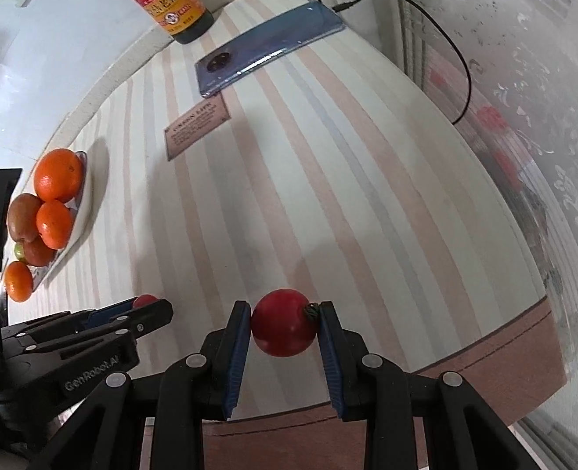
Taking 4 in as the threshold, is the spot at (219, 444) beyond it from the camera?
Yes.

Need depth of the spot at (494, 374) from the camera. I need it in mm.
106 mm.

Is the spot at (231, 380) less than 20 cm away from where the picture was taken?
Yes.

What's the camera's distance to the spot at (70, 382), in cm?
7.8 cm.

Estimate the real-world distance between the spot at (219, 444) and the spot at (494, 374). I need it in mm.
190 mm.

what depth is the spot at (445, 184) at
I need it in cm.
14.1 cm.

